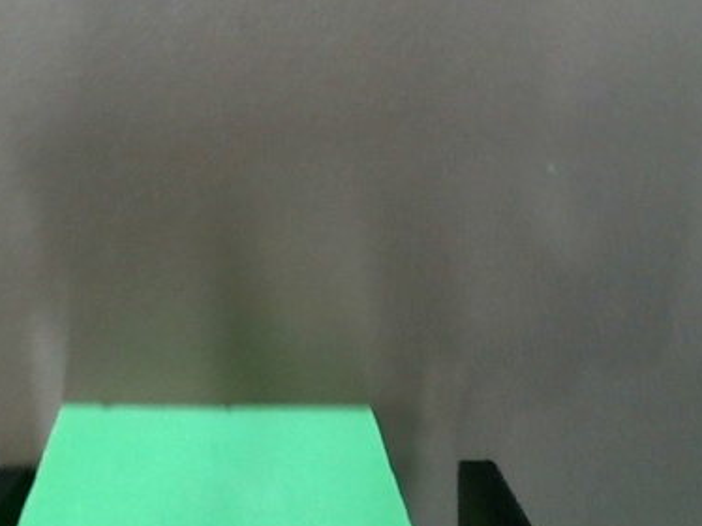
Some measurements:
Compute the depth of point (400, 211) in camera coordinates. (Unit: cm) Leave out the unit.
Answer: 13.4
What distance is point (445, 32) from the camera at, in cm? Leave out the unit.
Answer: 12.3
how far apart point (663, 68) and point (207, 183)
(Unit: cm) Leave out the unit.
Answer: 8.4
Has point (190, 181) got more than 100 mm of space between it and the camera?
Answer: yep
